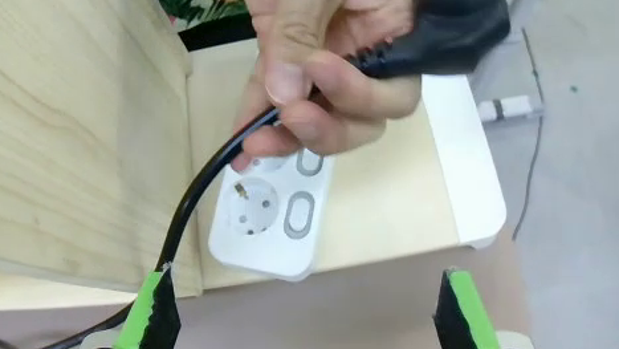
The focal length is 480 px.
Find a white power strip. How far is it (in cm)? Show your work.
Pixel: (264, 231)
Opposite edges: (217, 199), (320, 219)
Size in the image = sqrt((320 - 217)^2 + (219 - 199)^2) = 105 px
Physical size: about 7.2 cm
Distance = focal length * physical size / size in the image = 480 * 7.2 / 105 = 32.9 cm
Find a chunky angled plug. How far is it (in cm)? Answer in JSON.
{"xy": [479, 15], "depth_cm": 18.0}
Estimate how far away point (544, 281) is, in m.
1.16
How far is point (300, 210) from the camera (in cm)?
30.9
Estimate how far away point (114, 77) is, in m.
0.24
